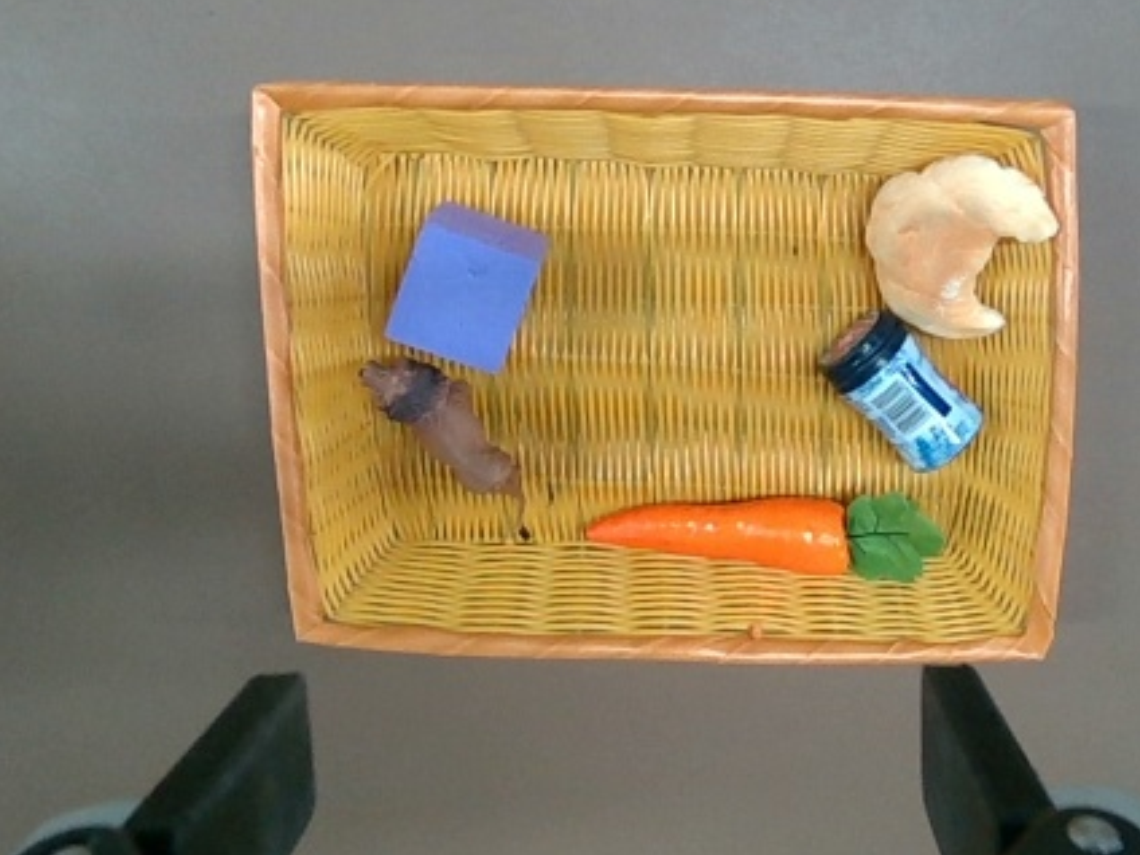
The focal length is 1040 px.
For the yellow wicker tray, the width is 395 mm.
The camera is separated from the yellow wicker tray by 561 mm.
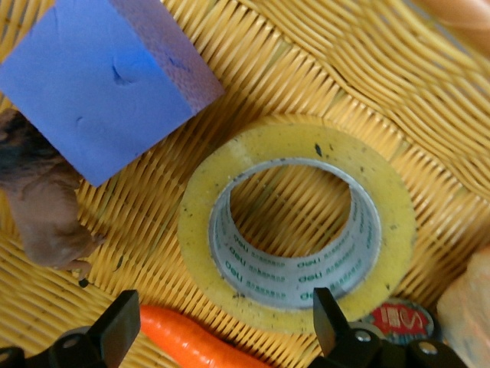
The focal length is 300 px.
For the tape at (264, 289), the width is 110 mm.
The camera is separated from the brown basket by 134 mm.
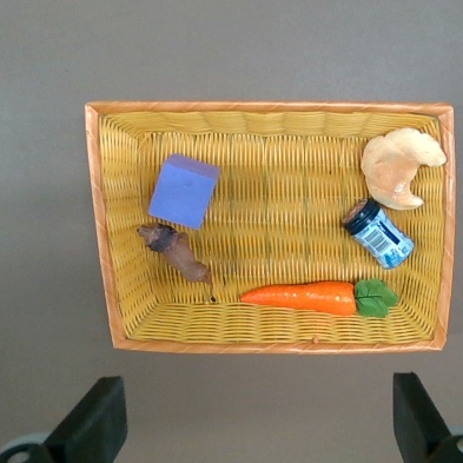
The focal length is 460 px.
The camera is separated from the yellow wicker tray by 552 mm.
